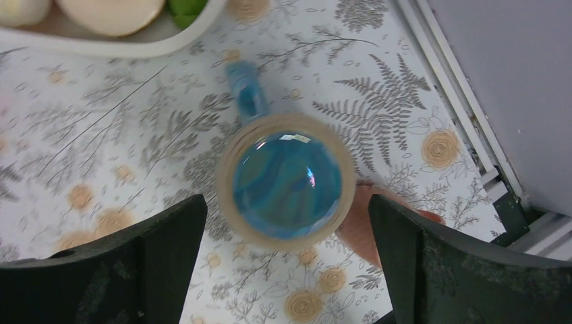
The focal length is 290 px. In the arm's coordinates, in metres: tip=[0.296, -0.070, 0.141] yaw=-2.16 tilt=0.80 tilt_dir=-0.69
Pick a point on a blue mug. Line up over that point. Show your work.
Blue mug: pixel (284, 175)
Where the gripper would land: (284, 195)
Offset right in the picture ≈ -0.001 m
Offset up in the picture ≈ 0.012 m
Picture right, in the arm's axes = (cos(yaw), sin(yaw)) = (cos(-2.16), sin(-2.16)) = (-0.556, -0.831)
Picture up, in the arm's axes = (-sin(yaw), cos(yaw)) = (0.831, -0.556)
Move = offset right · picture right + offset up · picture up = -0.001 · (-0.556, -0.831) + 0.012 · (0.831, -0.556) = (0.011, -0.006) m
Goal = tip + move = (0.296, -0.070) + (0.011, -0.006) = (0.307, -0.076) m
Distance to move = √(0.011² + (-0.006)²) = 0.013 m
Lined up before the move (within 0.02 m)? 0.013 < 0.02, so yes
